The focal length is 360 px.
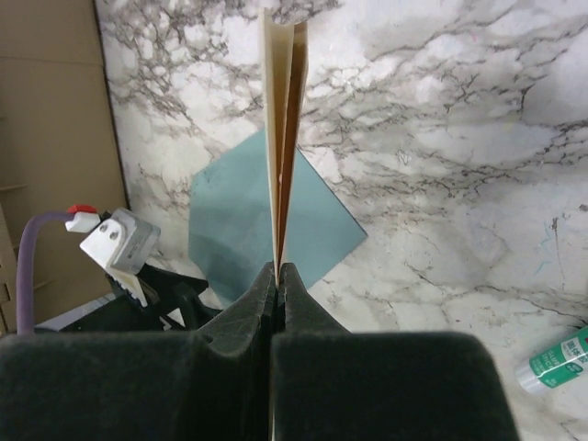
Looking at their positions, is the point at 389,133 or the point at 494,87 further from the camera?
the point at 389,133

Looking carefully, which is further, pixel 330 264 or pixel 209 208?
pixel 209 208

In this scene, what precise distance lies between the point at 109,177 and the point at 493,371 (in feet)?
1.78

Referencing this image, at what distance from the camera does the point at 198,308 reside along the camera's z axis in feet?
0.98

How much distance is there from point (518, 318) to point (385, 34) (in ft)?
0.68

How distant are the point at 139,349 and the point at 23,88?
0.49 metres

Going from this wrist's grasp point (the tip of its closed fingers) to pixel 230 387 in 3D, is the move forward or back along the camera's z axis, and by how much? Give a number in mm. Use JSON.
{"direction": "back", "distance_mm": 99}

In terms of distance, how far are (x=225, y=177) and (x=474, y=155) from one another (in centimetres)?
24.1

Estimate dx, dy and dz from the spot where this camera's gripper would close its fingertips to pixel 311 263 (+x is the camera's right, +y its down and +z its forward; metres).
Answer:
(0.020, 0.017, 0.182)

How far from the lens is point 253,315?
0.294 feet

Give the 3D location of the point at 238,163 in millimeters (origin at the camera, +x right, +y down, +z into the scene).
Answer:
(-58, -59, 361)

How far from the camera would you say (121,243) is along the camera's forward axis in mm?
273

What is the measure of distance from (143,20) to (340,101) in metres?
0.28

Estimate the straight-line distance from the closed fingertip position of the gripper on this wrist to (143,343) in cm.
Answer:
11.6

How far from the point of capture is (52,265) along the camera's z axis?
0.44 metres

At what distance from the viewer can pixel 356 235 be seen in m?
0.29

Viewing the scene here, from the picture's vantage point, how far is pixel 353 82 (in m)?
0.26

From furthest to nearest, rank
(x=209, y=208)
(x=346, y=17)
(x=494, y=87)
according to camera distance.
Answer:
1. (x=209, y=208)
2. (x=346, y=17)
3. (x=494, y=87)

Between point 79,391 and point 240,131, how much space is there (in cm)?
33.5

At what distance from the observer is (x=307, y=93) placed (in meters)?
0.29

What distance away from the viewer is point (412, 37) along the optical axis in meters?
0.23

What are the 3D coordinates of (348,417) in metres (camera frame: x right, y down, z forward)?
(0.004, 0.016, 0.029)

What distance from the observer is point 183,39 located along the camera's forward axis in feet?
1.20

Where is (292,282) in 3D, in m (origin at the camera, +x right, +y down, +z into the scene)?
(-0.001, 0.019, 0.118)

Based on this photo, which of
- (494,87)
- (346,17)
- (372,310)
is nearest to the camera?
(494,87)

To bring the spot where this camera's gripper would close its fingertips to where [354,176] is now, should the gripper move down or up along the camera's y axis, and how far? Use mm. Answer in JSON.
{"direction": "up", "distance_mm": 56}

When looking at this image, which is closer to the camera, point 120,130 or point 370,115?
point 370,115
